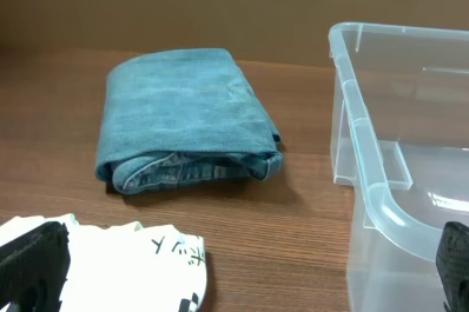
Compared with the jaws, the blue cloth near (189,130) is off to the left.
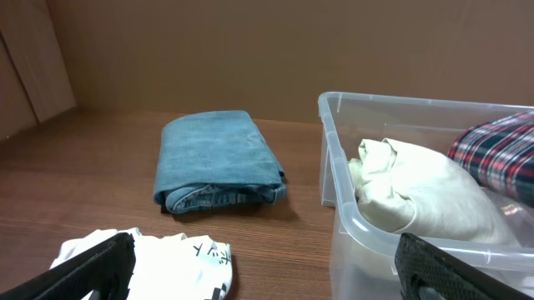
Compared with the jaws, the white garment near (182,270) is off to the left.
